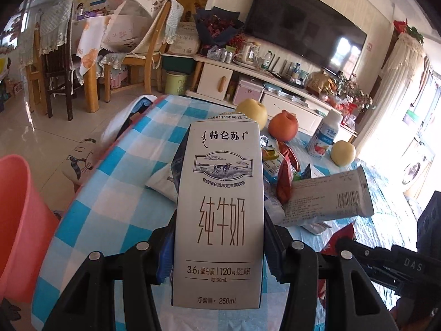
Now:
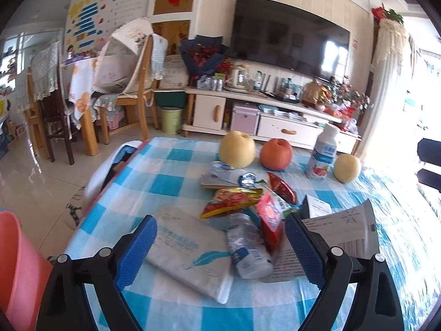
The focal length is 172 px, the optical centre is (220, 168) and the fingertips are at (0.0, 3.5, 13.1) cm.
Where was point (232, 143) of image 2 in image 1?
[249, 109]
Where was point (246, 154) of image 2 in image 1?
[260, 121]
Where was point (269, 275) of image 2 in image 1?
[281, 220]
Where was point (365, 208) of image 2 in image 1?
[359, 172]
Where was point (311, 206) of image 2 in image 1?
[313, 173]
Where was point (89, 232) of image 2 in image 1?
[108, 173]
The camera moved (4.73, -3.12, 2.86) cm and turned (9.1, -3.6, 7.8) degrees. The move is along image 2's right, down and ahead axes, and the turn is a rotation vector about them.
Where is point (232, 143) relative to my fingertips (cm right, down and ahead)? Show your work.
Match in image 1: (249, 109)
Lens distortion: small
With the camera's turn undone = (249, 109) rotated by (-9.1, 3.6, -7.8) degrees = (253, 134)
Parallax in x = 253 - 232 = 21 px
Pixels from centre = 253 - 220 = 33 px
Depth = (focal length * move right - pixels from centre * move ahead) / parallax = (172 * 4.73 - 33 * 2.86) / 21 = (813.56 - 94.38) / 21 = 719.18 / 21 = 34.2 cm
Right of the camera = (x - centre x) * depth / focal length = (232 - 220) * 34.2 / 172 = 2.4 cm
Down from the camera = (y - centre y) * depth / focal length = (143 - 168) * 34.2 / 172 = -5.0 cm
Offset = (right, down, depth) - fingertips = (2.4, -5.0, 34.2) - (0.0, 3.5, 13.1) = (2.4, -8.5, 21.1) cm
Between the fingers? no
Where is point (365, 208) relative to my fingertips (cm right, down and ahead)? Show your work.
Match in image 1: (359, 172)
Lens distortion: too large to triangulate
Depth by eye ≈ 14.7 cm
Right of the camera ≈ 17.5 cm
Down from the camera ≈ 4.7 cm
Offset = (right, down, depth) - fingertips = (17.5, 4.7, 14.7) - (0.0, 3.5, 13.1) = (17.5, 1.2, 1.6) cm
Between the fingers? no
